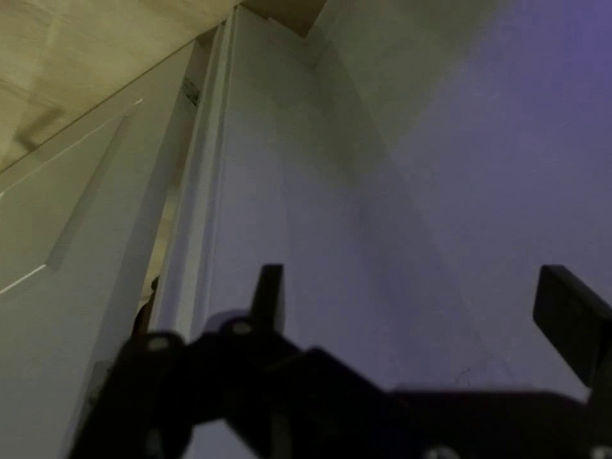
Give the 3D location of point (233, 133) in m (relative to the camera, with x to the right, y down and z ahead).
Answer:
(-0.093, -0.123, 0.604)

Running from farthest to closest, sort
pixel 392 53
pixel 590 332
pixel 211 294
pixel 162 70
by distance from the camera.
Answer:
pixel 162 70, pixel 392 53, pixel 211 294, pixel 590 332

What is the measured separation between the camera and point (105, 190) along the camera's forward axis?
0.742m

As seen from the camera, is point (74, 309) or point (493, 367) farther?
point (74, 309)

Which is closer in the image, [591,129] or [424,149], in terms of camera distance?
[591,129]

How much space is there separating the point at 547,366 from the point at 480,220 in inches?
6.40

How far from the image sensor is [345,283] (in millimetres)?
498

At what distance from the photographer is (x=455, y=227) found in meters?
0.485

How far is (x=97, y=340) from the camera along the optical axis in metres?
0.437

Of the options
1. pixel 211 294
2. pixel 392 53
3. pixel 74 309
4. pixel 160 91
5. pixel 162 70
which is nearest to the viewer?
pixel 211 294

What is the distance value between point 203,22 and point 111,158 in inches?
22.50

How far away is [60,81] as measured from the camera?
129.4 cm

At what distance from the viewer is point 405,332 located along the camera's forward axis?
1.576ft

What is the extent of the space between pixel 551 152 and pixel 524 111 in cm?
7.0

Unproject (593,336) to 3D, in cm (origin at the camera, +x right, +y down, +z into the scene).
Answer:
(7.8, 2.9, 12.5)

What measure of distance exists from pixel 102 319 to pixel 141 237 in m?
0.138

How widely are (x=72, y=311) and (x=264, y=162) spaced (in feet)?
0.903

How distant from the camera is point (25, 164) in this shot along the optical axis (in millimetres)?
1306

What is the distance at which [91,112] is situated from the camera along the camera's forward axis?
51.66 inches

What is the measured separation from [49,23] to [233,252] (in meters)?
1.122

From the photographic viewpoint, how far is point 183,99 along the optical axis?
926 mm

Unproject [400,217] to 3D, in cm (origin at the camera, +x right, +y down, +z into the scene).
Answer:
(11.7, -1.5, 57.4)

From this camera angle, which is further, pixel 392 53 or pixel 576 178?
pixel 392 53
